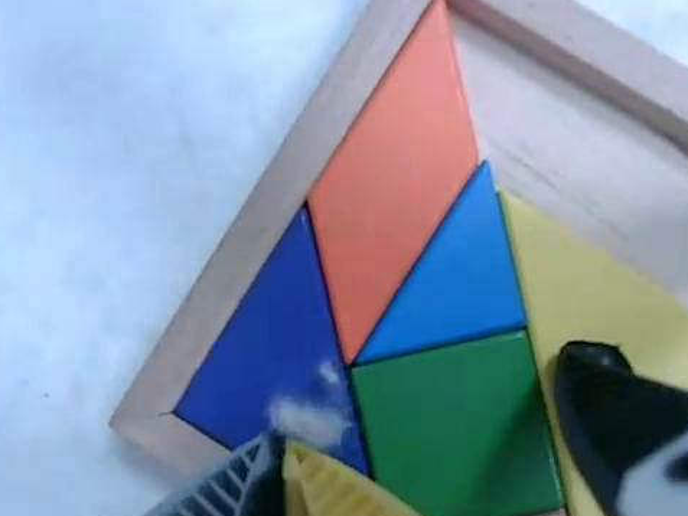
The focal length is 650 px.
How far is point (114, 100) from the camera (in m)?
0.144
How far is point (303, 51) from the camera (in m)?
0.142
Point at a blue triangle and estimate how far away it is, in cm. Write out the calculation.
Pixel: (264, 349)
Edge pixels: (195, 373), (336, 341)
Span in pixels = sqrt((336 - 195)^2 + (373 - 341)^2) = 145 px
Physical span: about 3.1 cm
Distance from the camera = focal length * physical span / span in pixels = 650 * 3.1 / 145 = 13.9 cm
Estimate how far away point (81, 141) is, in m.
0.144
